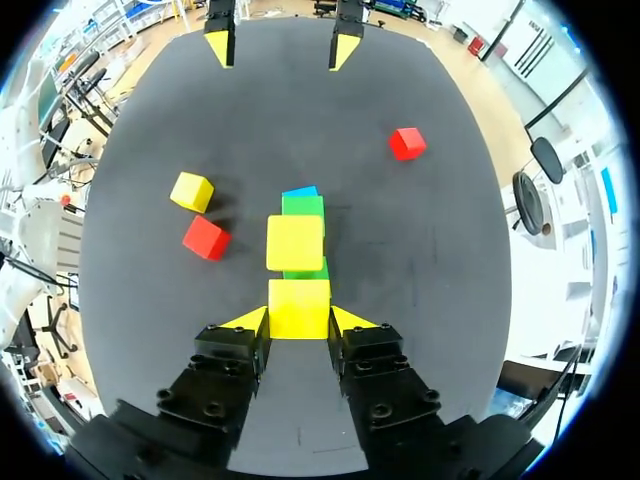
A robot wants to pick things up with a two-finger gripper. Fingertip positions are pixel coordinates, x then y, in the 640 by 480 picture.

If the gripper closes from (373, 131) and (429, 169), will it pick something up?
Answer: Yes

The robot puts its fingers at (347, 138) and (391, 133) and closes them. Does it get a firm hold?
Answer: No

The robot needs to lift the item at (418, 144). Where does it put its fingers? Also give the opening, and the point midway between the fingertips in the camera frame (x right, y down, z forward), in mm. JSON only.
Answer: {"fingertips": [[391, 125], [419, 171]], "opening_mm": 70, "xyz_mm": [124, -106, 226]}

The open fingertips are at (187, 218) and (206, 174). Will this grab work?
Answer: Yes

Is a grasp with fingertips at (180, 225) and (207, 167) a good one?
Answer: Yes

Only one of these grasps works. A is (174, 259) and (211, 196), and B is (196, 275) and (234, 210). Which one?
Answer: B

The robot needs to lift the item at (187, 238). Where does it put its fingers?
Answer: [[195, 275], [231, 207]]

